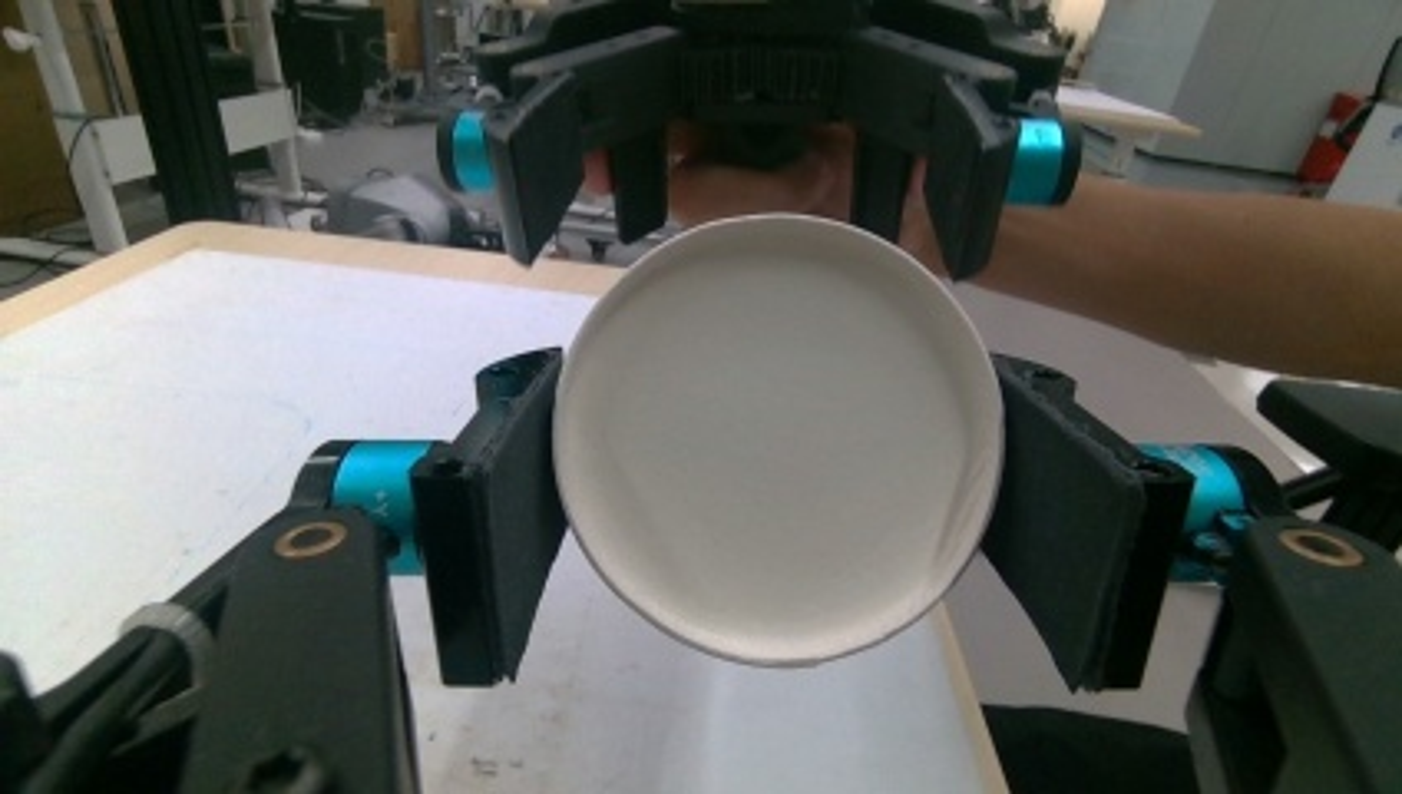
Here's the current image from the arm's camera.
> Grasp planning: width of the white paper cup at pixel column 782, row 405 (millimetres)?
51
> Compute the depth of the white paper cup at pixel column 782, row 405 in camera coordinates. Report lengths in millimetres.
86
